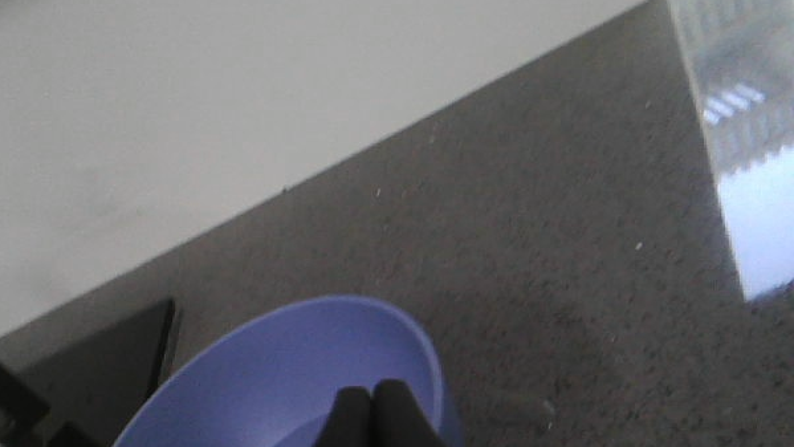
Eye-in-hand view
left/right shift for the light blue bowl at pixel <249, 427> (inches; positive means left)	2
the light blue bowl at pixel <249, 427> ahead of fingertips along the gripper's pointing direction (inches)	6
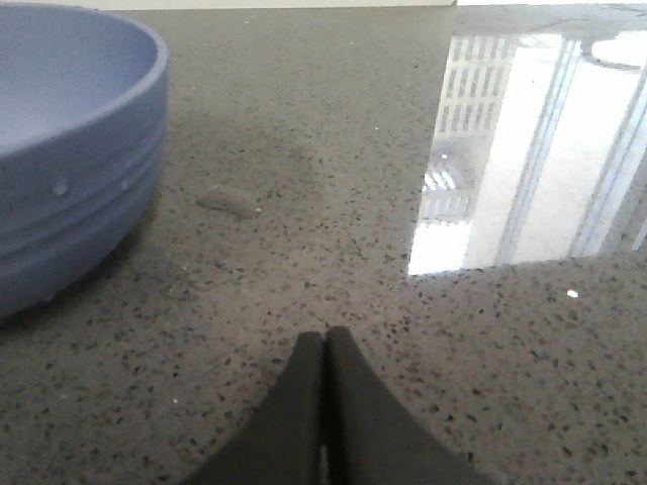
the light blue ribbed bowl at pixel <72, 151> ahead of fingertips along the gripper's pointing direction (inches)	1
